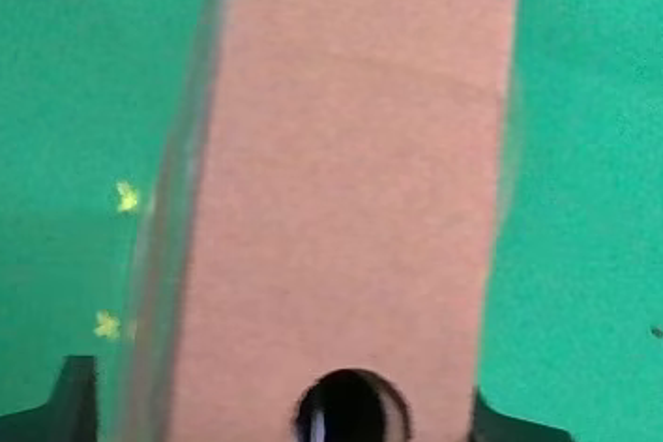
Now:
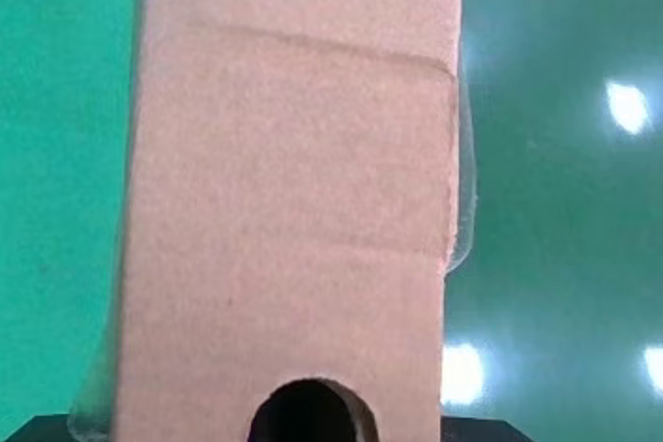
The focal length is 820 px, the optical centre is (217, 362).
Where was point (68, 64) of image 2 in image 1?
out of view
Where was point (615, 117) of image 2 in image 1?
out of view
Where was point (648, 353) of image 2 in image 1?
out of view
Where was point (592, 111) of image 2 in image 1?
out of view
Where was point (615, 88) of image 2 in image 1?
out of view
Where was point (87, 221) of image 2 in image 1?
out of view
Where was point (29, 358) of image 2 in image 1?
out of view
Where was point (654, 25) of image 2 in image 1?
out of view
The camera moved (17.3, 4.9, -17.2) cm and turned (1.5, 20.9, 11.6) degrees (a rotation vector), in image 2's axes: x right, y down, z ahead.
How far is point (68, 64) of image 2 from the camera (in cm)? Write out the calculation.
Same point in image 1: out of view, so can't triangulate
Depth by eye ≈ 62.7 cm
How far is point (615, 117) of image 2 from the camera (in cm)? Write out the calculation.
Same point in image 1: out of view, so can't triangulate
Depth by eye ≈ 83.1 cm
